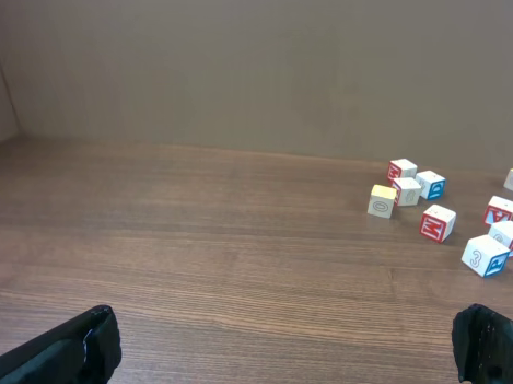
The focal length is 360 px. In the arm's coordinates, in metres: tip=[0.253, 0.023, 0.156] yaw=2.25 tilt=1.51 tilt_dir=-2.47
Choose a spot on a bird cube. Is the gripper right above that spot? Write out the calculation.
Bird cube: pixel (485, 256)
Going straight down, the gripper lands: below the image
Offset right in the image ~ 0.210 m
Offset up in the image ~ 0.221 m
Image right, in the arm's axes = (cos(yaw), sin(yaw)) = (cos(2.25), sin(2.25)) = (-0.628, 0.778)
Image up, in the arm's axes = (-sin(yaw), cos(yaw)) = (-0.778, -0.628)
Move = offset right * image right + offset up * image up = 0.210 * (-0.628, 0.778) + 0.221 * (-0.778, -0.628) = (-0.304, 0.025) m
Goal = tip + move = (0.253, 0.023) + (-0.304, 0.025) = (-0.051, 0.048) m
Length of the move = sqrt((-0.304)**2 + 0.025**2) = 0.305 m
Lined up (within 0.02 m)? 0.305 >= 0.02, so no
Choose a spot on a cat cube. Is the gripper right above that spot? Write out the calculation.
Cat cube: pixel (509, 234)
Going straight down, the gripper lands: below the image
Offset right in the image ~ 0.251 m
Offset up in the image ~ 0.256 m
Image right, in the arm's axes = (cos(yaw), sin(yaw)) = (cos(2.25), sin(2.25)) = (-0.628, 0.778)
Image up, in the arm's axes = (-sin(yaw), cos(yaw)) = (-0.778, -0.628)
Move = offset right * image right + offset up * image up = 0.251 * (-0.628, 0.778) + 0.256 * (-0.778, -0.628) = (-0.357, 0.035) m
Goal = tip + move = (0.253, 0.023) + (-0.357, 0.035) = (-0.104, 0.058) m
Length of the move = sqrt((-0.357)**2 + 0.035**2) = 0.359 m
Lined up (within 0.02 m)? 0.359 >= 0.02, so no
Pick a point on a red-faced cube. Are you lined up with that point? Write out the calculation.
Red-faced cube: pixel (502, 207)
Going straight down, the gripper lands: below the image
Offset right in the image ~ 0.275 m
Offset up in the image ~ 0.317 m
Image right, in the arm's axes = (cos(yaw), sin(yaw)) = (cos(2.25), sin(2.25)) = (-0.628, 0.778)
Image up, in the arm's axes = (-sin(yaw), cos(yaw)) = (-0.778, -0.628)
Move = offset right * image right + offset up * image up = 0.275 * (-0.628, 0.778) + 0.317 * (-0.778, -0.628) = (-0.419, 0.015) m
Goal = tip + move = (0.253, 0.023) + (-0.419, 0.015) = (-0.166, 0.038) m
Length of the move = sqrt((-0.419)**2 + 0.015**2) = 0.419 m
Lined up (within 0.02 m)? 0.419 >= 0.02, so no
